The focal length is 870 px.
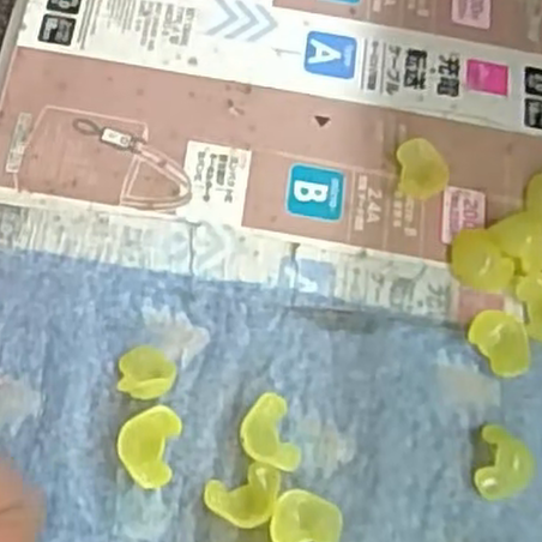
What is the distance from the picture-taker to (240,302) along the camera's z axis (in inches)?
11.88

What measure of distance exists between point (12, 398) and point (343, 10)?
0.649 feet

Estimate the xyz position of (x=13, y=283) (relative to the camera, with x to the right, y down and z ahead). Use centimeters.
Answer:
(-8.7, 0.4, 29.2)

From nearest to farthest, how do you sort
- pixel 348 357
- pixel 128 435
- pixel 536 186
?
1. pixel 128 435
2. pixel 348 357
3. pixel 536 186

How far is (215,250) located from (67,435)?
0.080m

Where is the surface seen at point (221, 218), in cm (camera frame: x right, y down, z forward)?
(-1.8, -1.9, 31.2)

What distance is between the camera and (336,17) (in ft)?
1.144

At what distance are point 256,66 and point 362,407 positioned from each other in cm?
13.4

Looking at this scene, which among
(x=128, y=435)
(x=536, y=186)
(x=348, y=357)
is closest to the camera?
(x=128, y=435)

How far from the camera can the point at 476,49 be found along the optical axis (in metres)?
0.355

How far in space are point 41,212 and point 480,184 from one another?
16.3cm

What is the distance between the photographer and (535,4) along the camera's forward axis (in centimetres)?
36.6

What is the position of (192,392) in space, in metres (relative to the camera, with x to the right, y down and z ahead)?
(-0.026, 0.040, 0.290)

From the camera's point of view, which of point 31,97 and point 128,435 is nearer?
point 128,435

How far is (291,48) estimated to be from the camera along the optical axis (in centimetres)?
34.0

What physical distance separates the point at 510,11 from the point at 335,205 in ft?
0.392

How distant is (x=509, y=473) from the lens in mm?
293

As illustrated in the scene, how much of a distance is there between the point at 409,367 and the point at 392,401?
13 millimetres

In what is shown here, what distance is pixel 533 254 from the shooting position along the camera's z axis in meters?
0.317

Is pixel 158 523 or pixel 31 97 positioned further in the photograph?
pixel 31 97

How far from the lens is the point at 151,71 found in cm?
32.8

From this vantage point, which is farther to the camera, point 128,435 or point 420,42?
point 420,42

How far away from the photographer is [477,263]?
0.319 m
